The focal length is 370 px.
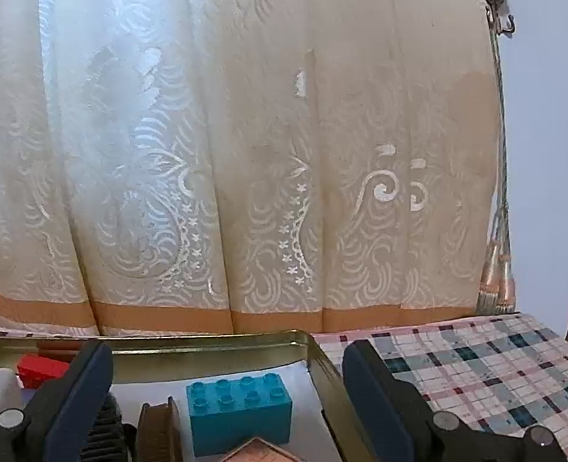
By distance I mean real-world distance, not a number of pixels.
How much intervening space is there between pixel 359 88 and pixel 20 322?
0.444 m

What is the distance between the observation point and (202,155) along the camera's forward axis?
32.2cm

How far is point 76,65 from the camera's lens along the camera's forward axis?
287mm

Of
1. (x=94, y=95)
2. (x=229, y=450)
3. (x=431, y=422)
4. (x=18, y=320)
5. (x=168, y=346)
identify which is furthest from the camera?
(x=18, y=320)

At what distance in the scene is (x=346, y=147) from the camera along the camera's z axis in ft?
1.090

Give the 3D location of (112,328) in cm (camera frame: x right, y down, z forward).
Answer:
(-18.9, 10.9, 36.7)

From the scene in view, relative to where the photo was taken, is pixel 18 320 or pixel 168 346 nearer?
pixel 168 346

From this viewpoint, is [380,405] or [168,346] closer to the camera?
[380,405]

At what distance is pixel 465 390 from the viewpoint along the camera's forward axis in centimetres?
27.5

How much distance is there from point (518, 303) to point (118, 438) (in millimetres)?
550

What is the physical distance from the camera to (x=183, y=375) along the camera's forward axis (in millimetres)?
271

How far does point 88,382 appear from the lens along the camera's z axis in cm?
8.1

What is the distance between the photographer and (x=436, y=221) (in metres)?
0.366

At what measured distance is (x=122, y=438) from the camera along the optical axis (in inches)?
6.38

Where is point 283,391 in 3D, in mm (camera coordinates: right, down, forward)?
(2, 99, 213)

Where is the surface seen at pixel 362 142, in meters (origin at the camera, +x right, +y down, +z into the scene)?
(0.075, -0.081, 0.331)

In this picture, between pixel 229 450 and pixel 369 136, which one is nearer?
pixel 229 450

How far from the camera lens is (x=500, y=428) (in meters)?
0.220

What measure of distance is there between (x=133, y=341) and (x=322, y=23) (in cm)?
32.0

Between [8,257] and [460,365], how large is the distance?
486 millimetres

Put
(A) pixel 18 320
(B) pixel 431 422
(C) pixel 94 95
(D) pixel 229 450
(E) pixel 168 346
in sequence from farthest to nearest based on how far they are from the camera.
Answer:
(A) pixel 18 320 > (C) pixel 94 95 > (E) pixel 168 346 > (D) pixel 229 450 > (B) pixel 431 422

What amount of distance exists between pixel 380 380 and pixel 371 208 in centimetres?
27.4

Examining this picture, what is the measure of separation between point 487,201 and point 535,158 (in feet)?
0.564
